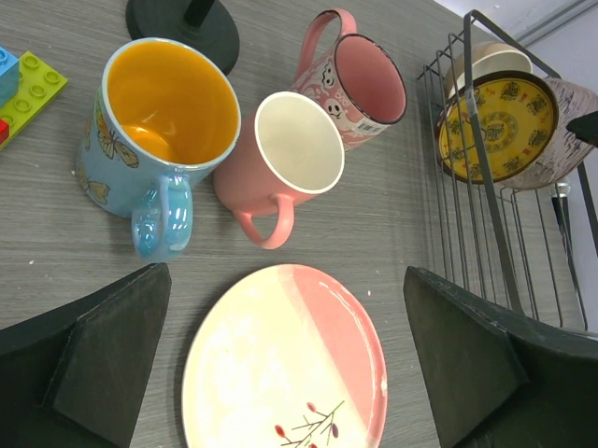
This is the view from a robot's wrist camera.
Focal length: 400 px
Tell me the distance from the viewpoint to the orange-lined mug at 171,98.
around 11.5 inches

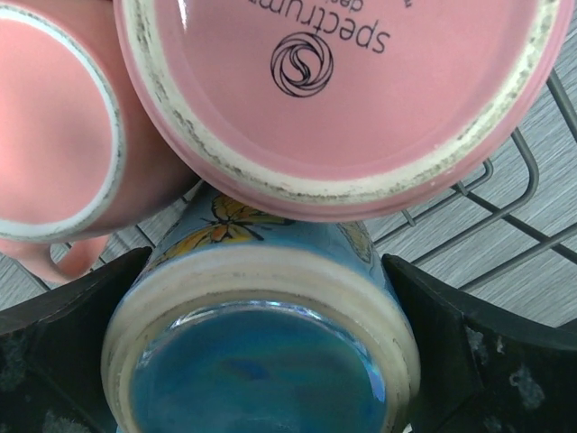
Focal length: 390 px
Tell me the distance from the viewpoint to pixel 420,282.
around 4.5 inches

